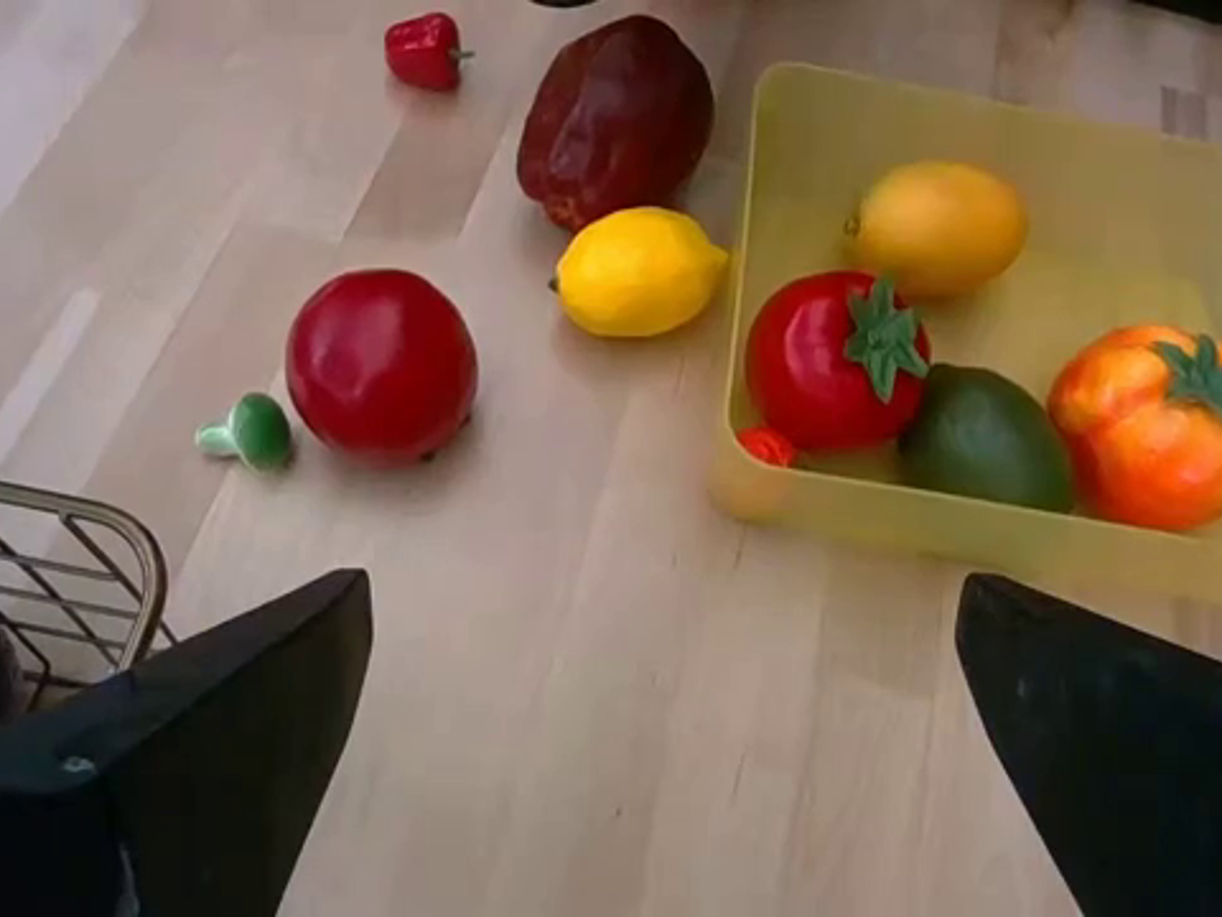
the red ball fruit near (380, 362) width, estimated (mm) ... 67
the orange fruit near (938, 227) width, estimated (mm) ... 70
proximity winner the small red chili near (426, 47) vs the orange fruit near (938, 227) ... orange fruit
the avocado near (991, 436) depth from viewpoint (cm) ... 29.9
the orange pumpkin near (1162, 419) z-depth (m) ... 0.297
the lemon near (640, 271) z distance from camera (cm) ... 32.0
